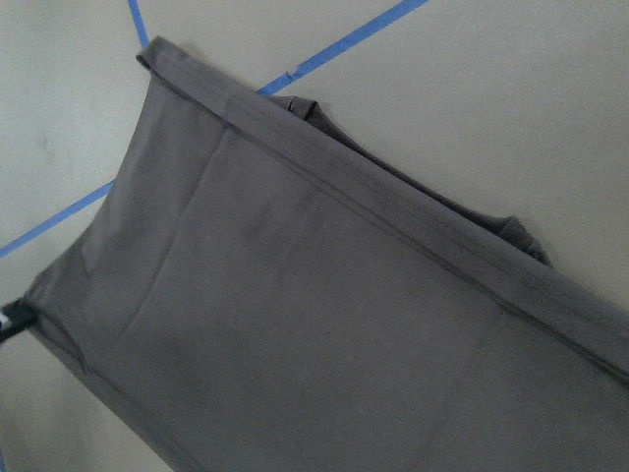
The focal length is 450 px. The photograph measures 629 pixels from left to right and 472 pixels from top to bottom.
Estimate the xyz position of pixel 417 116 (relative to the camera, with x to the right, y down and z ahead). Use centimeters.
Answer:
(7.1, -8.2, 31.7)

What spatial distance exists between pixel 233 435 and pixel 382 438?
0.434ft

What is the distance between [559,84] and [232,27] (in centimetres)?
26.0

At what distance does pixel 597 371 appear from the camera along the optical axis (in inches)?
10.69

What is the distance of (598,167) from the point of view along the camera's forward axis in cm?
26.9

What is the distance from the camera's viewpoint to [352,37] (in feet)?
1.10

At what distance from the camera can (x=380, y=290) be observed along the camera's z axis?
1.089 feet

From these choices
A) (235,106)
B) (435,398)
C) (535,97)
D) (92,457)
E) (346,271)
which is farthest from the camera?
(92,457)

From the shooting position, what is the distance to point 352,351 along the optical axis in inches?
13.36

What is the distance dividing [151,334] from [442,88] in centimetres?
32.5

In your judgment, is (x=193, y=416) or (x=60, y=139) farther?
(x=60, y=139)

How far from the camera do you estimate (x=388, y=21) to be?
0.32 metres

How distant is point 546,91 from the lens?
0.28 metres

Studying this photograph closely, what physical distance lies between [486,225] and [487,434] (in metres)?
0.14

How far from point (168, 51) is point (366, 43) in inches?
7.47

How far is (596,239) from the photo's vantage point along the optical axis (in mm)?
270

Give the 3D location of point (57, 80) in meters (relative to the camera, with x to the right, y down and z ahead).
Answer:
(-0.281, -0.168, 0.493)

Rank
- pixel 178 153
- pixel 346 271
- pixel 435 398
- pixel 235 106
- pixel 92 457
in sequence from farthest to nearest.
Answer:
pixel 92 457
pixel 178 153
pixel 235 106
pixel 346 271
pixel 435 398

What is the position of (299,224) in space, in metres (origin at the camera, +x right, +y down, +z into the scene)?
(-0.013, -0.008, 0.361)

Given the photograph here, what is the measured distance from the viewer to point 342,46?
34.0cm

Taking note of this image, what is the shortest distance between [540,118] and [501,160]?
33 mm

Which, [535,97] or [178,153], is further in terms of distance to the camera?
[178,153]

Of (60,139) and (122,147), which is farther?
(60,139)
